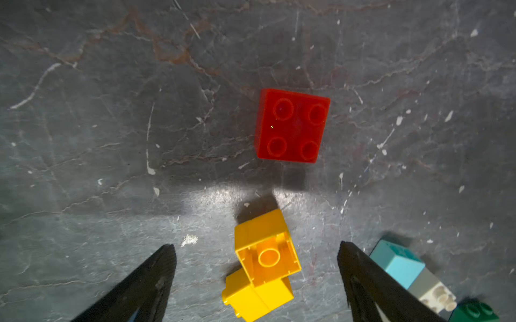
measured fingertip distance to the red brick near (291, 125) (millimetres): 66
the upturned yellow brick near (267, 251) from gripper fingertips (millimetres): 15
